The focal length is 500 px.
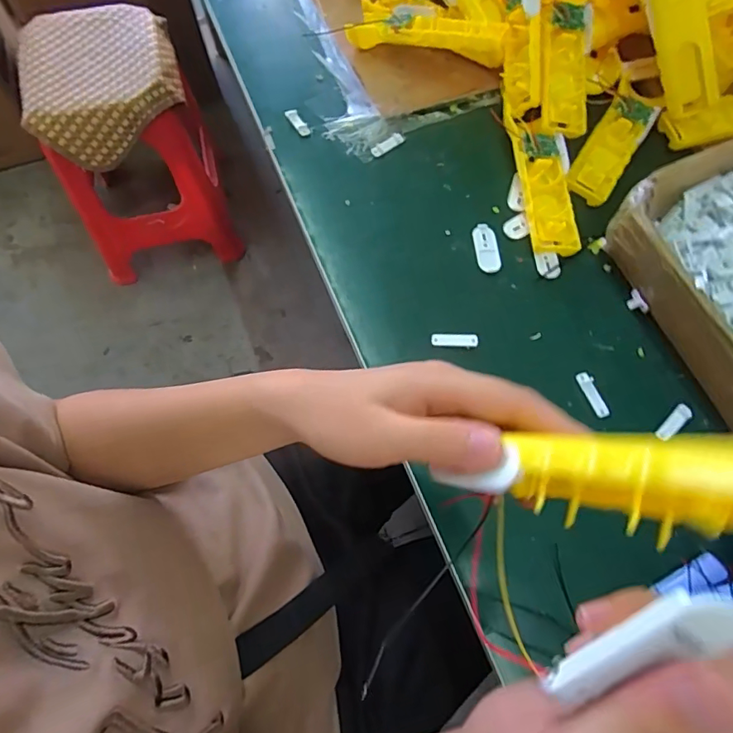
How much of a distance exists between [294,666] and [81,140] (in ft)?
3.174

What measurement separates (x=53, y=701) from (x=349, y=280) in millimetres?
347

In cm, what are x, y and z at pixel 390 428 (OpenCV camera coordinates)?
(1.0, 2.7, 21.7)

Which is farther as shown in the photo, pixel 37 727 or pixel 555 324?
pixel 555 324

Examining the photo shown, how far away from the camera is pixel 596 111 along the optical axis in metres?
0.523

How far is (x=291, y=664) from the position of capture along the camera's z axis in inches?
14.17

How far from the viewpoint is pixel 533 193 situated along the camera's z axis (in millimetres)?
459

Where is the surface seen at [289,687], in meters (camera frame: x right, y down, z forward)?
(-0.055, 0.228, 0.352)

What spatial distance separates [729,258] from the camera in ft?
1.236

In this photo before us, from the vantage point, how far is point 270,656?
35.0 centimetres

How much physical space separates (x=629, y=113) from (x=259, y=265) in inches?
39.55

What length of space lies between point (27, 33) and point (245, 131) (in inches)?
19.67

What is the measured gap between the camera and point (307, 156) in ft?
1.652

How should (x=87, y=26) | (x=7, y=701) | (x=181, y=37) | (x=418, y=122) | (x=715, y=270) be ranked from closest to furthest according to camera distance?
(x=7, y=701)
(x=715, y=270)
(x=418, y=122)
(x=87, y=26)
(x=181, y=37)

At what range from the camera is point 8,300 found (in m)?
1.307

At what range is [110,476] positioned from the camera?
12.71 inches

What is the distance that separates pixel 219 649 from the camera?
1.056 feet

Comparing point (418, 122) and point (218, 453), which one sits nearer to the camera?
point (218, 453)

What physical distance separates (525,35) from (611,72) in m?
0.105

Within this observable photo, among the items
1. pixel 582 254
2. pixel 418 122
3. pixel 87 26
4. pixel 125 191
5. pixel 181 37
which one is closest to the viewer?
pixel 582 254

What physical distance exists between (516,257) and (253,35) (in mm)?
406

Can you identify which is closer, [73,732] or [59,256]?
[73,732]

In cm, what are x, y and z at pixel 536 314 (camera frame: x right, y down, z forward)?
(14.9, -4.5, 43.4)
